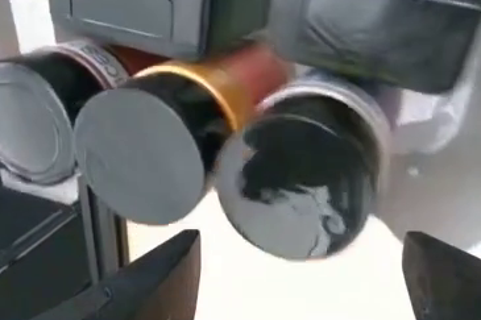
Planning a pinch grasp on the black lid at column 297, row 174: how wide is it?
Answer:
4.1 centimeters.
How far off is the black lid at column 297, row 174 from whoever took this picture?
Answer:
10.5 centimeters.
